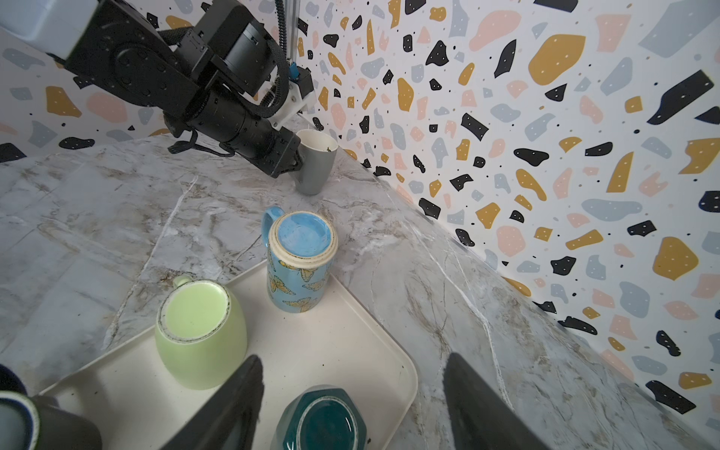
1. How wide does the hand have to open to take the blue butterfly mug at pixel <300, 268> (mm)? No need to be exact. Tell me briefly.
It measures about 77 mm.
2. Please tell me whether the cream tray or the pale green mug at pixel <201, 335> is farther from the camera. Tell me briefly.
The cream tray is deeper.
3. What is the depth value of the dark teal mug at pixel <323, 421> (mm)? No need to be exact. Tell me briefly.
It's roughly 196 mm from the lens.
